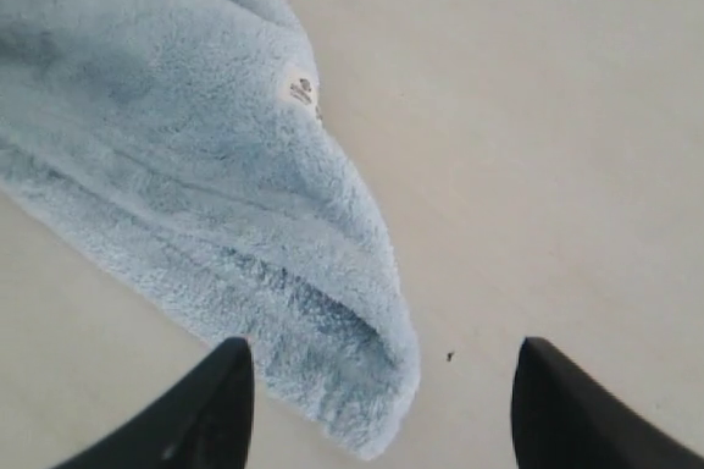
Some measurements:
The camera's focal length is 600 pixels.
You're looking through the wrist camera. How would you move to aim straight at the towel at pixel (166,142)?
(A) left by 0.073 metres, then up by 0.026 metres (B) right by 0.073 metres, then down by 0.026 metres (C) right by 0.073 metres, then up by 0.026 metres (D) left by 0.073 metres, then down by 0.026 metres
(A)
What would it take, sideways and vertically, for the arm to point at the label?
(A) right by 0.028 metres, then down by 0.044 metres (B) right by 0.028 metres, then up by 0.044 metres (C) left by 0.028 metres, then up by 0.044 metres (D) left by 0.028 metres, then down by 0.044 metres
(C)
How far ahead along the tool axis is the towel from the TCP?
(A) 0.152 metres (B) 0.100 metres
(B)
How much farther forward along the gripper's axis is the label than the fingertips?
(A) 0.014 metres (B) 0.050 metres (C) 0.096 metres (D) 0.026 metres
(C)
